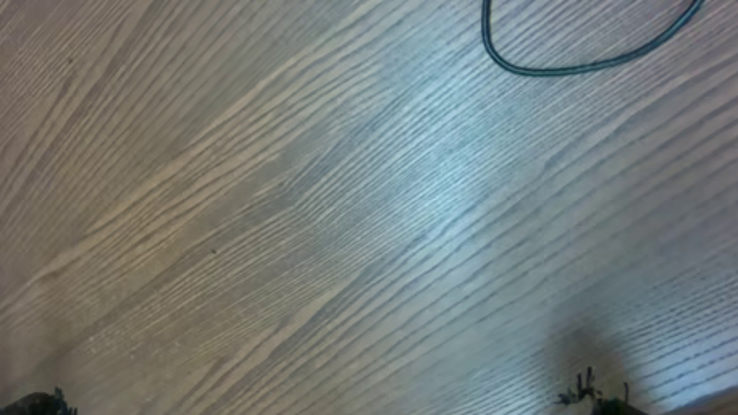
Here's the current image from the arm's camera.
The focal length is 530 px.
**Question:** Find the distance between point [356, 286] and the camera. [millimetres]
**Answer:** about 395 millimetres

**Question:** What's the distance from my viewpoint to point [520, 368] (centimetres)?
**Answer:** about 36.7 centimetres

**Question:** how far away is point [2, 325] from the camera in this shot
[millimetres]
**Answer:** about 506 millimetres

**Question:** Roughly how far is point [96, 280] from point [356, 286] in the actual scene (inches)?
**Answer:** about 9.9 inches

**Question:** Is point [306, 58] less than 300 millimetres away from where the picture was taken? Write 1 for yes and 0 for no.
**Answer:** 0

